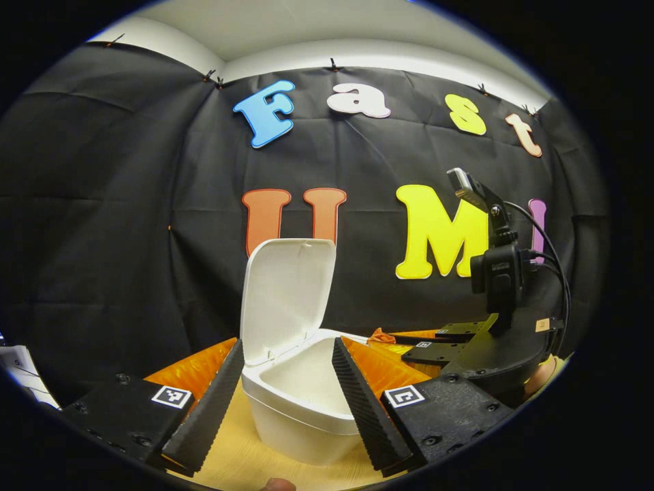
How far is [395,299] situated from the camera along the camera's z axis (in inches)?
23.21

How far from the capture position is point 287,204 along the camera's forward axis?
2.003 feet

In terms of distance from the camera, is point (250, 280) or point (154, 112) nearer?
point (250, 280)

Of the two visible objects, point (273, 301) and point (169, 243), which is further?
point (169, 243)

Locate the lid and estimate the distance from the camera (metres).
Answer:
(285, 296), 0.264 metres

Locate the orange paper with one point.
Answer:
(381, 335)

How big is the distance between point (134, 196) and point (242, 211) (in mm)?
363

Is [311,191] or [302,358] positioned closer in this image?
[302,358]

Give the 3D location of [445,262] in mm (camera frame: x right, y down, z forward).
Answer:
(360, 55, 584)

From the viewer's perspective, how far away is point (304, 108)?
65.0cm

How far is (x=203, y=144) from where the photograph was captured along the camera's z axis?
615mm

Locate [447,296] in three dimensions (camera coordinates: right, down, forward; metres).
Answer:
(0.380, 0.173, 0.583)

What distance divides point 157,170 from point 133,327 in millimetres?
591

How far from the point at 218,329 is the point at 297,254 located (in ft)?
1.835

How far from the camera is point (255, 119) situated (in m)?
0.638

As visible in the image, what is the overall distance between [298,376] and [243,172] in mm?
648

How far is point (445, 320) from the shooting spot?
1.921 ft

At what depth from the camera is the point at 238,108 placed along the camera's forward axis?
642mm

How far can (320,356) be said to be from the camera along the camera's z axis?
12.95 inches

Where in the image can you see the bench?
(240, 457)

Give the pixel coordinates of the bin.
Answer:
(302, 409)
